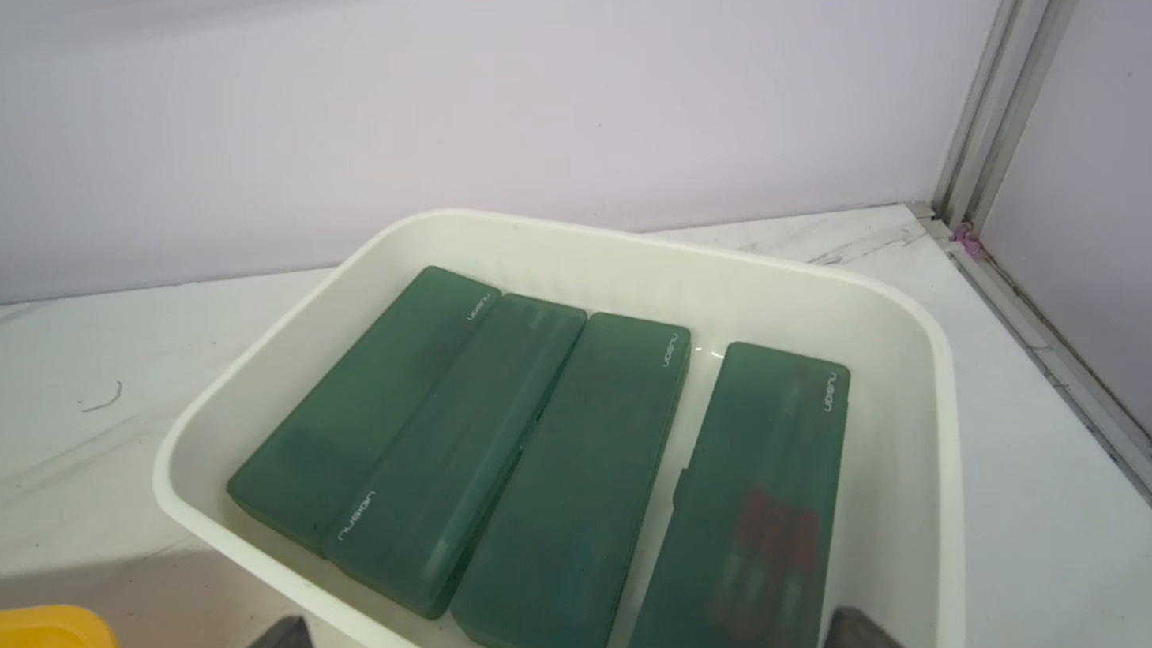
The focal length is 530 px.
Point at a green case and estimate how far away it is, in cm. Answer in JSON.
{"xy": [541, 588], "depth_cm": 24.3}
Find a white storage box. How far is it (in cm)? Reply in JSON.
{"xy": [815, 312], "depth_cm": 30.6}
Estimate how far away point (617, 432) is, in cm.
29.4
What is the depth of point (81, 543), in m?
0.323
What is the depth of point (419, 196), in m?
0.486
